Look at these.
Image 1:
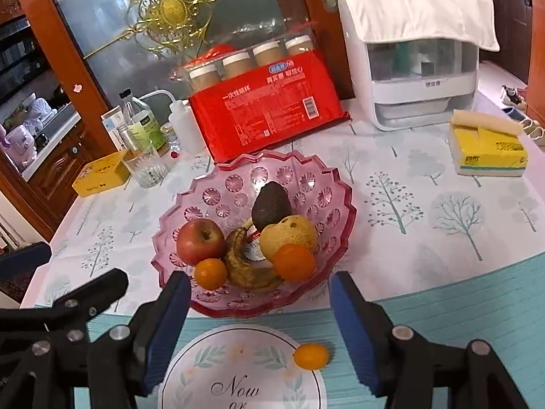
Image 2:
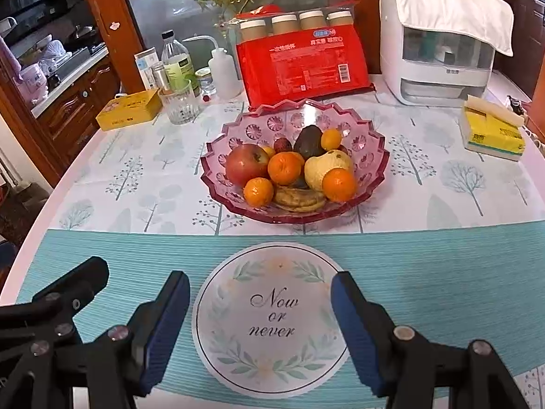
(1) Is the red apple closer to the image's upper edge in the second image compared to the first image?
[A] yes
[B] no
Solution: [A] yes
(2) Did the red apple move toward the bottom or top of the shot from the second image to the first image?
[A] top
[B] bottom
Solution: [B] bottom
